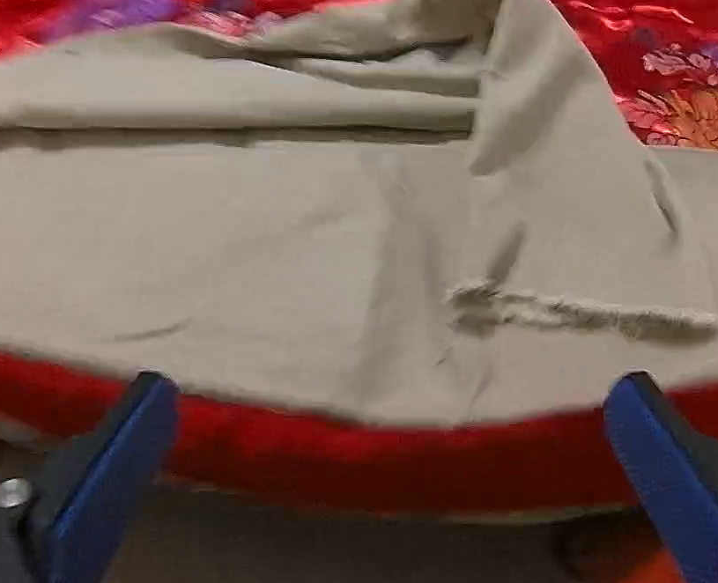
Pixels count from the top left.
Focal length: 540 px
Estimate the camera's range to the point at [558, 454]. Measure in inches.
8.9 inches

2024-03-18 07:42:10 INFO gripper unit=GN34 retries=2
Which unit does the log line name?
GN34

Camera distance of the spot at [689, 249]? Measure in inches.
9.2 inches

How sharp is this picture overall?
It's rather soft and slightly blurry, with little fine detail.

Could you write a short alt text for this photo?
A robot gripper reaches toward a folded piece of plain fabric with a frayed edge, lying on shiny patterned cloth.

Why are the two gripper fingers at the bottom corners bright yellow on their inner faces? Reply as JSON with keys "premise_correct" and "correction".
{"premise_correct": false, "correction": "The inner faces of the gripper fingers are blue, not yellow."}

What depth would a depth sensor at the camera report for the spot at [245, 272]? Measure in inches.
10.9 inches

